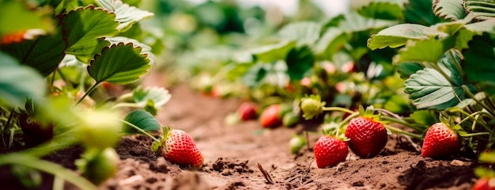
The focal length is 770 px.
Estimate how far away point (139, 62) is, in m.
0.675
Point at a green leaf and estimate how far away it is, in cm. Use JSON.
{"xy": [436, 86], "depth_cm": 66.5}
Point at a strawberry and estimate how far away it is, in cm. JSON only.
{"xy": [366, 136], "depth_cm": 70.9}
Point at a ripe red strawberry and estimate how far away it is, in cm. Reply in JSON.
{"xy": [440, 142], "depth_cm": 66.2}
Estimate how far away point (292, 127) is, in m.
0.978
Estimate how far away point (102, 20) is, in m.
0.658
